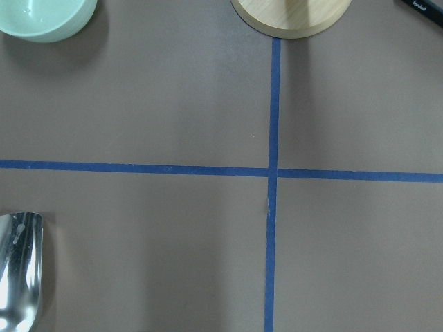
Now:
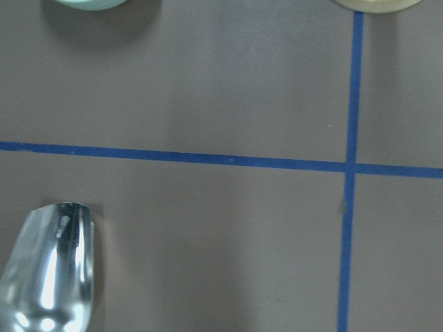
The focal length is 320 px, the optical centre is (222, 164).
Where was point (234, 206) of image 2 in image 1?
[172, 210]
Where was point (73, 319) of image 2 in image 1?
[24, 318]
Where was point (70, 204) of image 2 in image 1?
[25, 213]
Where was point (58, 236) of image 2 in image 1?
[14, 242]
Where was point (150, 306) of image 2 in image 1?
[98, 304]
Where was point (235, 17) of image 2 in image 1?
[171, 45]
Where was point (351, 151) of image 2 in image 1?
[274, 158]
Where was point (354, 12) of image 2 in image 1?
[273, 38]
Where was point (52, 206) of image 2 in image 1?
[9, 215]
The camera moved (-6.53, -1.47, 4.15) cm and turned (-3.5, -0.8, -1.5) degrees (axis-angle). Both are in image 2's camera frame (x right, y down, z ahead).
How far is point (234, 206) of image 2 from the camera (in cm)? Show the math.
Same point in image 1: (172, 210)
Lens distortion: small
Without the rotation = (172, 210) rotated by (3.5, 0.8, 1.5) degrees = (176, 189)
Parallax in x = 176 - 234 = -58 px
Pixels from centre = 176 - 222 = -46 px
Depth = (focal length * move right - pixels from centre * move ahead) / parallax = (320 * (-6.53) - (-46) * 4.15) / (-58) = (-2089.6 - (-190.9)) / (-58) = -1898.7 / (-58) = 32.7 cm
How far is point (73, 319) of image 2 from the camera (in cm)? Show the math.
Same point in image 1: (24, 318)
Lens distortion: small
Without the rotation = (24, 318) rotated by (3.5, 0.8, 1.5) degrees = (32, 288)
Parallax in x = 32 - 73 = -41 px
Pixels from centre = 32 - 222 = -190 px
Depth = (focal length * move right - pixels from centre * move ahead) / parallax = (320 * (-6.53) - (-190) * 4.15) / (-41) = (-2089.6 - (-788.5)) / (-41) = -1301.1 / (-41) = 31.7 cm
